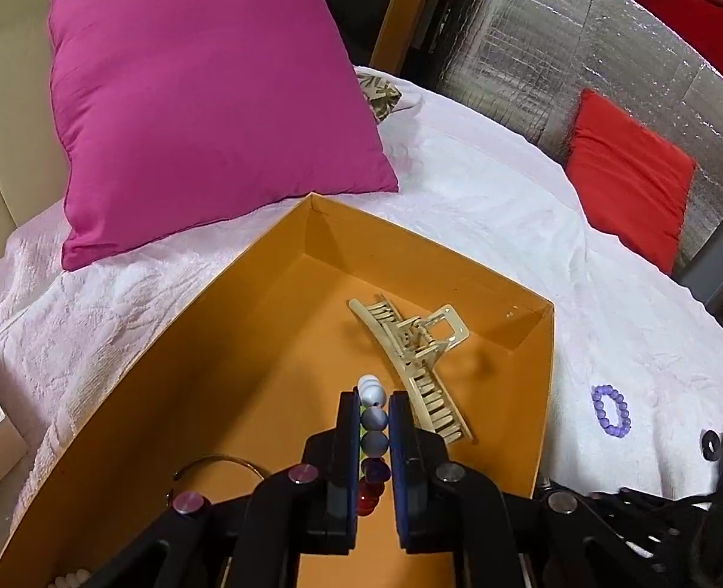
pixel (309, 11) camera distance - 33.8 centimeters
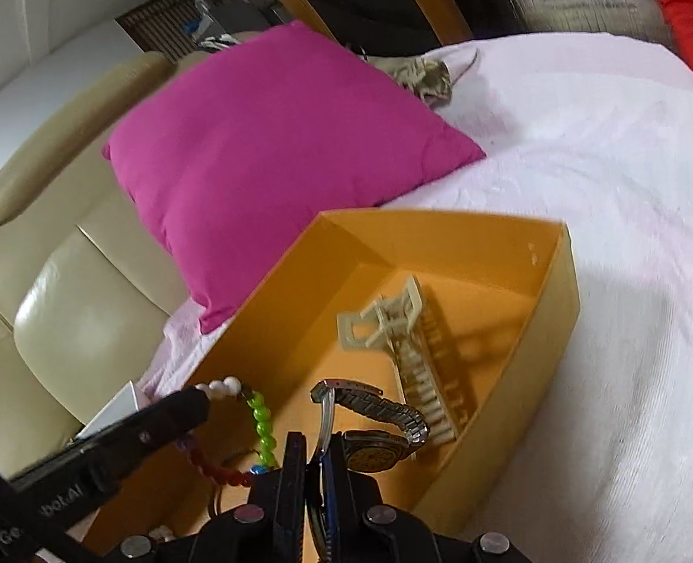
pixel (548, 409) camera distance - 15.3 centimeters
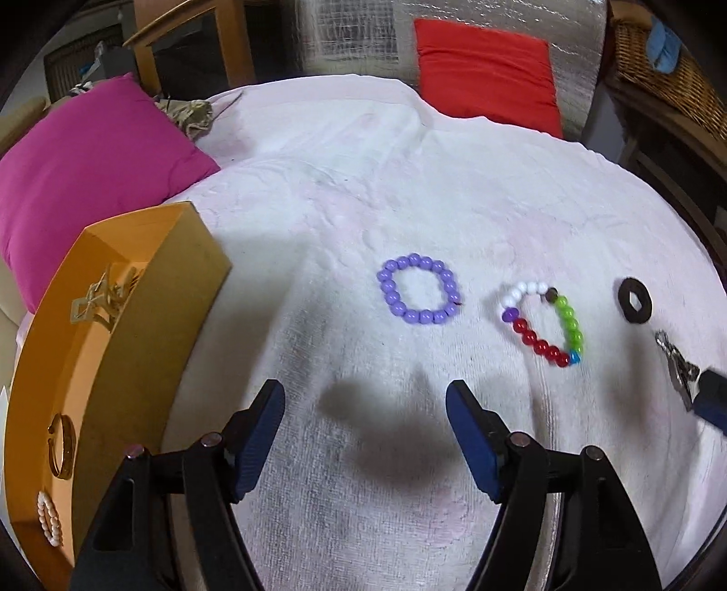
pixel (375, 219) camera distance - 21.7 centimeters
